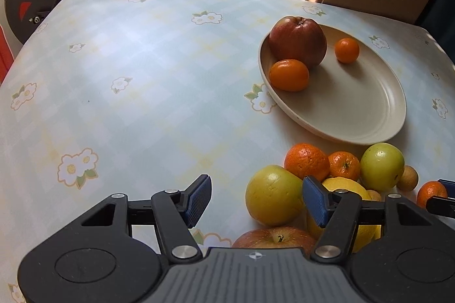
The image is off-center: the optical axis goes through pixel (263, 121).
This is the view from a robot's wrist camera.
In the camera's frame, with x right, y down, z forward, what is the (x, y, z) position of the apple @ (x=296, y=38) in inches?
(1.7, -3.6, 9.9)
